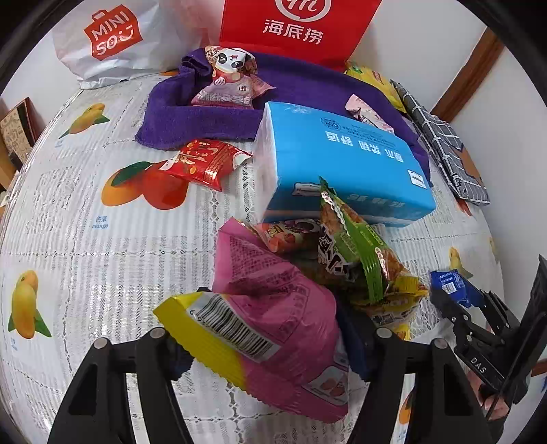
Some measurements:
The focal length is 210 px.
Operator: In this image, is the panda-print packet at x=232, y=81 over 10 inches away from the camera? Write 1 for yes and 0 for no.
Robot: 0
Operator: Quick one: depth of the yellow packet at x=400, y=290?
Robot: Approx. 3.6 inches.
Operator: Find the depth of the red packet at x=202, y=164.
Robot: Approx. 5.4 inches.
Operator: Is the purple cloth at x=191, y=115 nearer the camera than the green packet at x=345, y=246, or is it the reverse?
Robot: The green packet.
